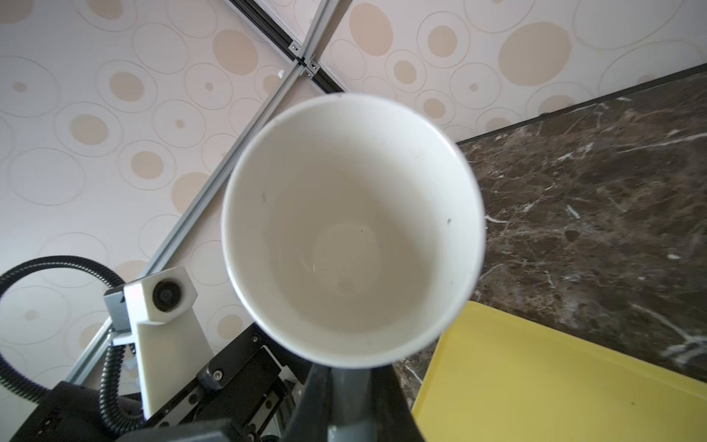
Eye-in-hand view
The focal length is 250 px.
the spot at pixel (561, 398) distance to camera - 25.0 centimetres
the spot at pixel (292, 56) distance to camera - 67.2 centimetres
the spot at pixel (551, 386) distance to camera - 26.1 centimetres
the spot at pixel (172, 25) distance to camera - 57.0 centimetres
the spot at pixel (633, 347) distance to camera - 23.3 centimetres
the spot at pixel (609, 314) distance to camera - 25.7 centimetres
